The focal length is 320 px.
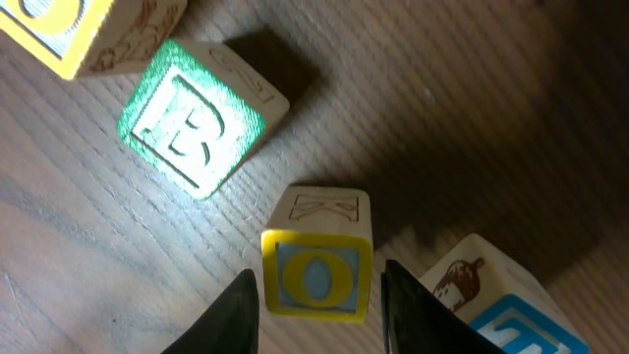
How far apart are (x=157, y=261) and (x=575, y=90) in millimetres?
160

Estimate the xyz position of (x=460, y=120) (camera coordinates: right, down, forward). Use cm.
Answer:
(4.7, -1.7, 9.9)

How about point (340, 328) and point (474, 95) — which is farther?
point (340, 328)

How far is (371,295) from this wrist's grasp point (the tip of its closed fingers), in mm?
43

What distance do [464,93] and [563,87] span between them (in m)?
0.028

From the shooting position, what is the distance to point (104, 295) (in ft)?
0.471

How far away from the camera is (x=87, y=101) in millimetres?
111

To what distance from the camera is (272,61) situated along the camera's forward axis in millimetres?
100

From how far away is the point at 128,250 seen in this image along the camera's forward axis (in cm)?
13.3

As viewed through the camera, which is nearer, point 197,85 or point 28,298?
point 197,85

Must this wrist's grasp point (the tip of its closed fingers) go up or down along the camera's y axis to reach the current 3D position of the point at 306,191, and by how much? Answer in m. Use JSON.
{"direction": "up", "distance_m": 0.030}

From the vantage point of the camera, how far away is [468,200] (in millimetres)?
108

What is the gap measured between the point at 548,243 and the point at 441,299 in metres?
0.045

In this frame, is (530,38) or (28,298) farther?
(28,298)

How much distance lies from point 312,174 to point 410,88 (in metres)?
0.042

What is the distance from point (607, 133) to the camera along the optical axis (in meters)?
0.096

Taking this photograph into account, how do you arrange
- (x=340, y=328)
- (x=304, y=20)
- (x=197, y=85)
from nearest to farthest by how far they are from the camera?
(x=197, y=85)
(x=304, y=20)
(x=340, y=328)

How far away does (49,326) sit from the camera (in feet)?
0.509

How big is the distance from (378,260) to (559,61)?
8.5cm

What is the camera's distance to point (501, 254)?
0.359ft

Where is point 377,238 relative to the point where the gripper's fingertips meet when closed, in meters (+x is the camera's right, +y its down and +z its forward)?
(0.025, -0.012, 0.022)

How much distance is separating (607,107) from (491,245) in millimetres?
54

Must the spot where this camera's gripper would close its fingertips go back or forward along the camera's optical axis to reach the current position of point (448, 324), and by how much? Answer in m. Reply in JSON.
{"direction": "back", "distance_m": 0.035}

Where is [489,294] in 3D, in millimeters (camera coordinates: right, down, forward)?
(49, 33, 88)

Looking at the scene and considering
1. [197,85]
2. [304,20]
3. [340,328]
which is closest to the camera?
[197,85]

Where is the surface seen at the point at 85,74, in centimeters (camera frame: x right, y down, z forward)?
(-5.7, -2.6, 8.0)

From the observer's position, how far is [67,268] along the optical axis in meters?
0.141
